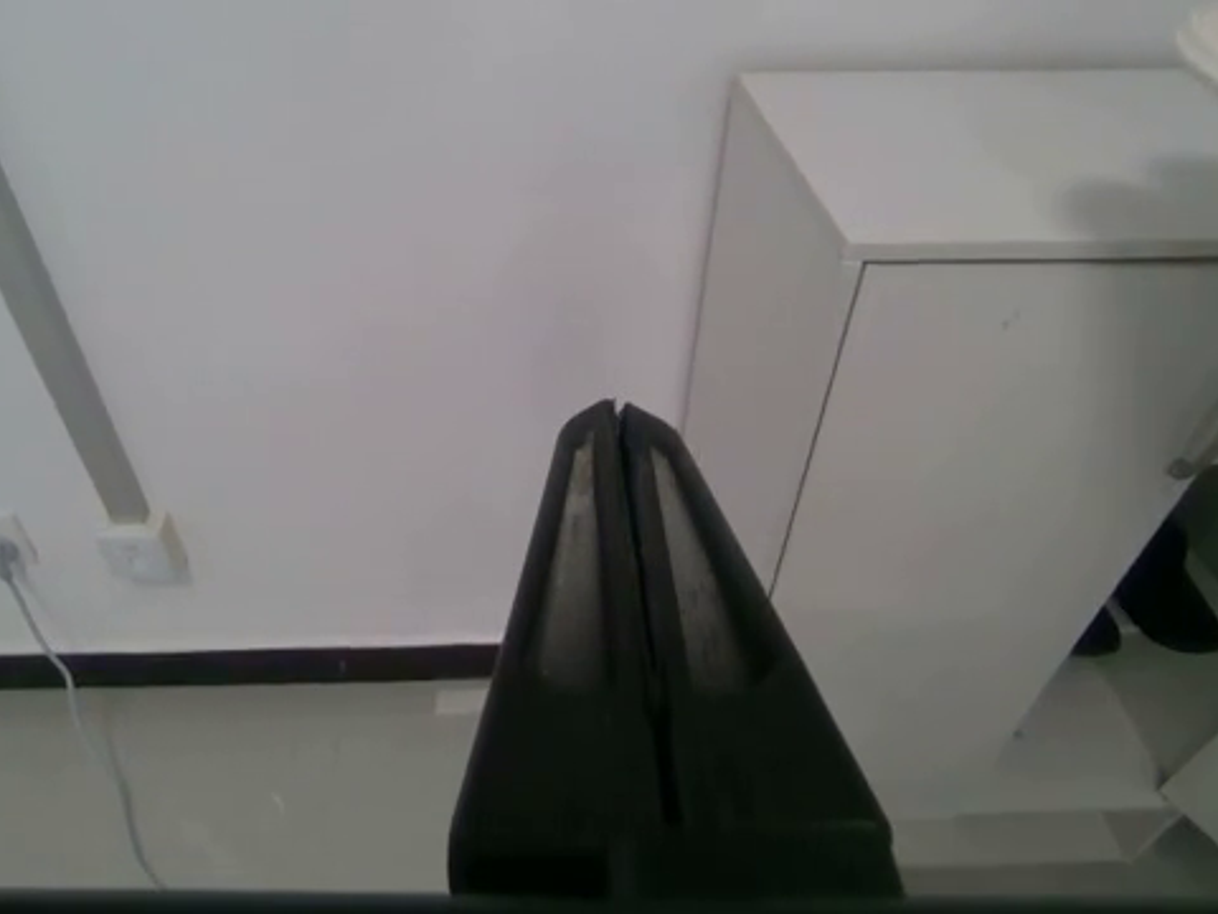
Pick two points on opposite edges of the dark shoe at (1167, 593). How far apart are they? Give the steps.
Real span ≈ 6.8 cm
Edge pixels: (1124, 611), (1197, 582)
Apparent span = √((1197 − 1124)² + (611 − 582)²) = 79 px
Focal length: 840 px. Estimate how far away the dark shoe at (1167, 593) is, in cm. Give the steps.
Depth = focal length × real span ÷ apparent span = 840 × 6.8 ÷ 79 = 72.3 cm
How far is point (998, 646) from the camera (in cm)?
55.1
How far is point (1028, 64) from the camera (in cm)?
55.1
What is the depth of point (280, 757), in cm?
91.0
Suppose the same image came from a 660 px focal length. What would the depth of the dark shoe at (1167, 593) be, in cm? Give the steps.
Depth = focal length × real span ÷ apparent span = 660 × 6.8 ÷ 79 = 56.8 cm
